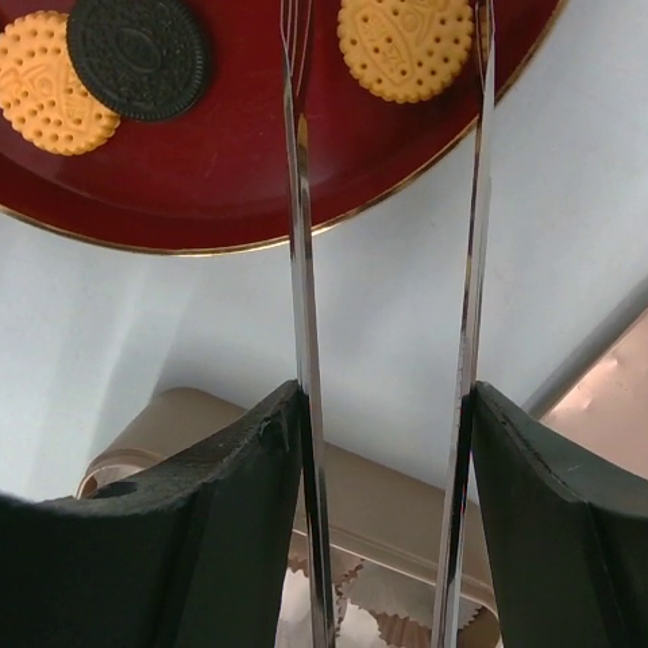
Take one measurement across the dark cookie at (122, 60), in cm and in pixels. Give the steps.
True size ≈ 4.6 cm
Endpoints: (72, 60), (209, 60)
Size in pixels = 209 - 72 = 137 px
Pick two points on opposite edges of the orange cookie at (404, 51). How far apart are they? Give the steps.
True size ≈ 4.5 cm
Endpoints: (342, 51), (469, 51)
Size in pixels = 469 - 342 = 127 px
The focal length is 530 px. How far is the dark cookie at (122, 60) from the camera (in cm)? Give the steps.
Depth = focal length · true size / size in pixels = 530 · 4.6 / 137 = 17.8 cm
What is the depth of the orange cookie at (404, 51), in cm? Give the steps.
Depth = focal length · true size / size in pixels = 530 · 4.5 / 127 = 18.8 cm
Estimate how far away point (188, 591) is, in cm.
6.3
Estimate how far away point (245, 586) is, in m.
0.086
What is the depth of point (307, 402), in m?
0.144
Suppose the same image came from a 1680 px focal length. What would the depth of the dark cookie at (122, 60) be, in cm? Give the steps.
Depth = focal length · true size / size in pixels = 1680 · 4.6 / 137 = 56.4 cm
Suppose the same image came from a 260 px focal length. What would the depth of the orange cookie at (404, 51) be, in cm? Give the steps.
Depth = focal length · true size / size in pixels = 260 · 4.5 / 127 = 9.2 cm
